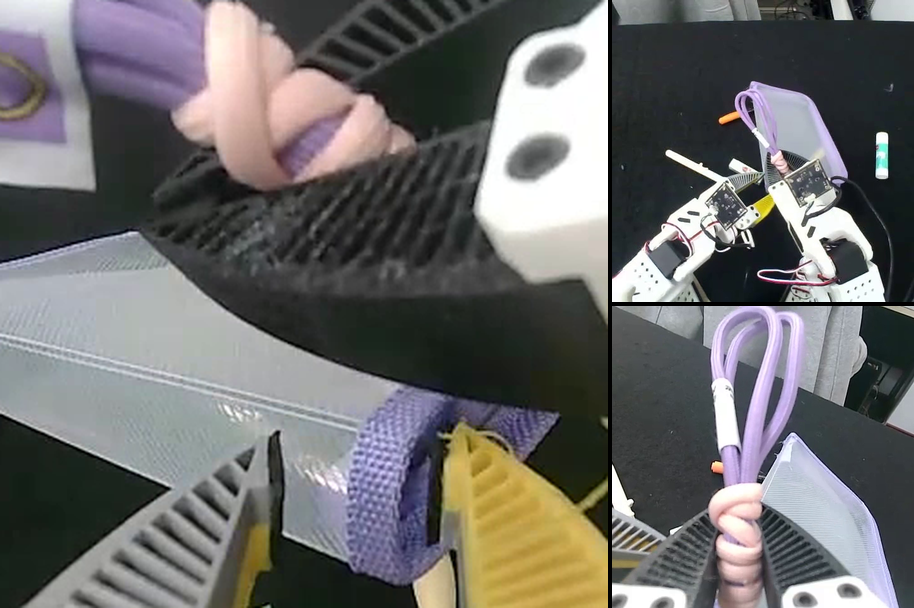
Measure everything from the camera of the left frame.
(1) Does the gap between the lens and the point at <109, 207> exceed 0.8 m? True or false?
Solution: false
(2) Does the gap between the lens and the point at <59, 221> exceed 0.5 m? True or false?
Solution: false
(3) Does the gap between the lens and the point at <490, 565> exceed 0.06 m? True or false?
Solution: true
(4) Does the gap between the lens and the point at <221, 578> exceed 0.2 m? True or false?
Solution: false
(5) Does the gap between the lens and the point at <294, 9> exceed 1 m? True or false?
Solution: false
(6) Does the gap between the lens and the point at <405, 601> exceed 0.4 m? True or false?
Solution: false
